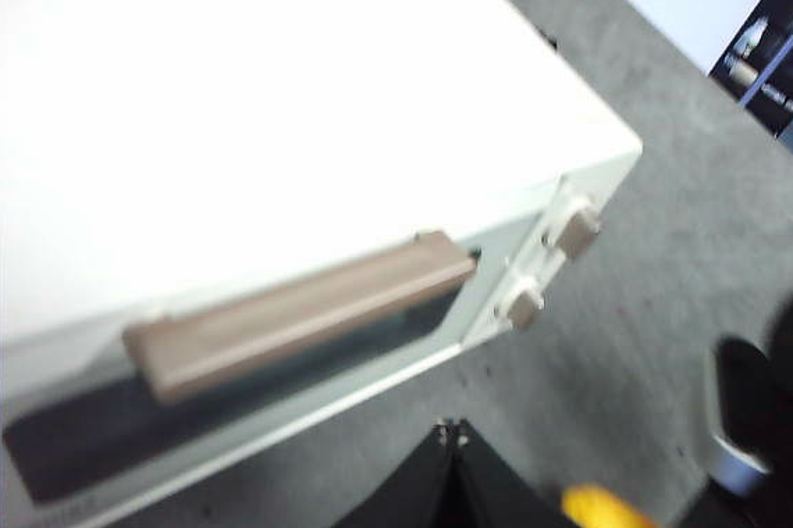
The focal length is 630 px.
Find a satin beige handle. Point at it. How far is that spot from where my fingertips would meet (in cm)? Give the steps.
Where the fingertips would meet: pixel (458, 465), depth ≈ 12.3 cm
Satin beige handle: pixel (298, 313), depth ≈ 22.4 cm
Ahead = object depth - fingertip depth = 22.4 - 12.3 = 10.1 cm
Right of the fingertips ≈ -5.6 cm
Down from the fingertips ≈ -3.0 cm
Distance = √(ahead² + right² + down²) = √(10.1² + (-5.6)² + (-3.0)²) = 11.9 cm
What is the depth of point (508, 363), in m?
0.481
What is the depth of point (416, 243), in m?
0.263
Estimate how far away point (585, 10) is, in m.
0.851
